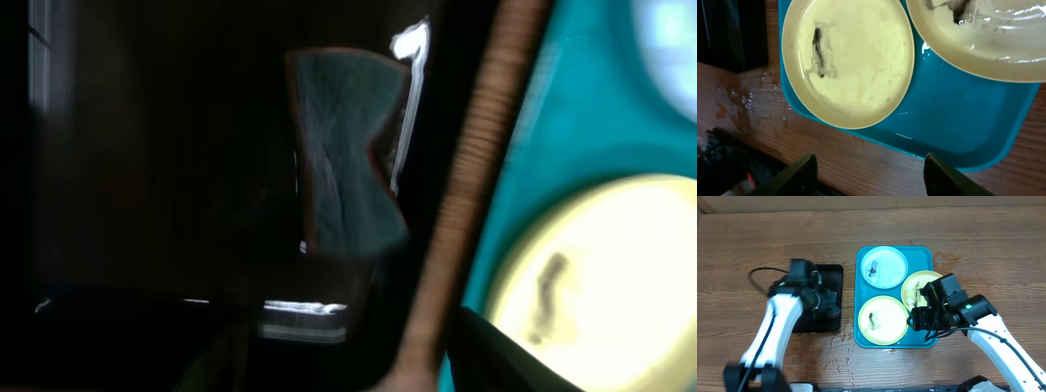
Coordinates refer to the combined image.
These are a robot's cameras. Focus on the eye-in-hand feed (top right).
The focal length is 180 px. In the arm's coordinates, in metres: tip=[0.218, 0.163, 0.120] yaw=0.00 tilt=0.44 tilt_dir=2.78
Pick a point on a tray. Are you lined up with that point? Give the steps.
Tray: pixel (959, 125)
Going straight down, the gripper lands at: (915, 100)
Error right in the picture: about 0.050 m
Error up in the picture: about -0.022 m
Picture right, in the arm's axes = (cos(yaw), sin(yaw)) = (cos(0.00), sin(0.00)) = (1.000, 0.000)
Picture up, in the arm's axes = (-sin(yaw), cos(yaw)) = (0.000, 1.000)
Move = error right * picture right + error up * picture up = 0.050 * (1.000, 0.000) + (-0.022) * (0.000, 1.000) = (0.050, -0.022) m
New position = tip + move = (0.218, 0.163) + (0.050, -0.022) = (0.268, 0.141) m
Length of the move = sqrt(0.050^2 + (-0.022)^2) = 0.055 m
Lined up (within 0.02 m)? 0.055 >= 0.02, so no
